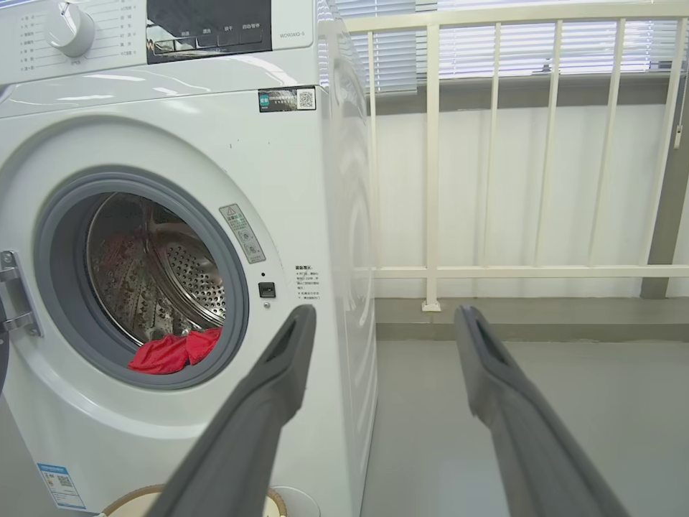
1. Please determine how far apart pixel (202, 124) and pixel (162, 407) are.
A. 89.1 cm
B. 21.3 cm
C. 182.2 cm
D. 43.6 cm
D.
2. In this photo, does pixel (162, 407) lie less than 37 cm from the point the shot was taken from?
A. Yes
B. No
B.
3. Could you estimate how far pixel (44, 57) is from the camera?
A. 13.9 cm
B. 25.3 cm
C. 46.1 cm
C.
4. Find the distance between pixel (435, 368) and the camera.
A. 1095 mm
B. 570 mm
A.
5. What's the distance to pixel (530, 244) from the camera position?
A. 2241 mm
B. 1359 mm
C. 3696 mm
B.
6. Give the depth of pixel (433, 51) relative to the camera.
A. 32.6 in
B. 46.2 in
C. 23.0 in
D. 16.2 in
B.
